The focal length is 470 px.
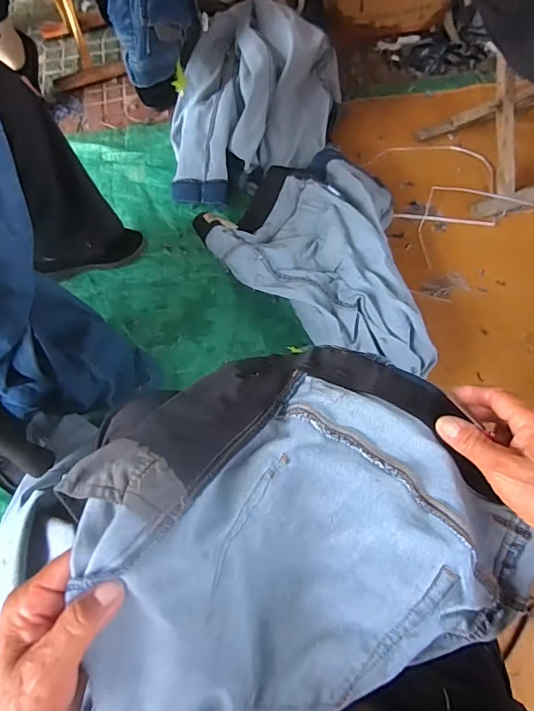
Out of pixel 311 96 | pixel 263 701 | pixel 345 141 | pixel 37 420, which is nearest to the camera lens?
pixel 263 701

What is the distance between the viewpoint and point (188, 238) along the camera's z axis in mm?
969

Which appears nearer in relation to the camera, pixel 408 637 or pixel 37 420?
pixel 408 637

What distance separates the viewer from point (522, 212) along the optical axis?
98.2cm

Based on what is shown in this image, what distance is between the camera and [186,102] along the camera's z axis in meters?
1.04

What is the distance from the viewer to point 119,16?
2.697 feet

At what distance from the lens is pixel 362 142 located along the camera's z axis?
1.06 m

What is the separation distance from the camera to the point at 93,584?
0.26 metres

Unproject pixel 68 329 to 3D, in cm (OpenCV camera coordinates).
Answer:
(-30.5, -3.9, 71.8)

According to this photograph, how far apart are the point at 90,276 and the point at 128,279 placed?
7.6cm

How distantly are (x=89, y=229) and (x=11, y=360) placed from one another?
0.862ft

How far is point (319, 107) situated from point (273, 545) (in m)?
0.90

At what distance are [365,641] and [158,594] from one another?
152 mm

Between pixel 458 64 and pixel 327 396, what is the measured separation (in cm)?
119.2

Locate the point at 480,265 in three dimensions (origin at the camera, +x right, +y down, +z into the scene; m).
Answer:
(0.408, -0.173, 0.925)

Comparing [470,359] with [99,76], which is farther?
[99,76]

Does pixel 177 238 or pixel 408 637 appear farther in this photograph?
pixel 177 238

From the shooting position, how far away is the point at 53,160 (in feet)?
2.25

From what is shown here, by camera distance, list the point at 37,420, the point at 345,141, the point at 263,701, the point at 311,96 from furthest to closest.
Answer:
the point at 345,141
the point at 311,96
the point at 37,420
the point at 263,701

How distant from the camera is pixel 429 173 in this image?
102.5cm

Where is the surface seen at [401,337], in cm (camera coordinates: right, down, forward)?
(20.8, -2.8, 74.5)

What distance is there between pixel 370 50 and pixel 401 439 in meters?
1.21

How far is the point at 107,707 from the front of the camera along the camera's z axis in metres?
0.25
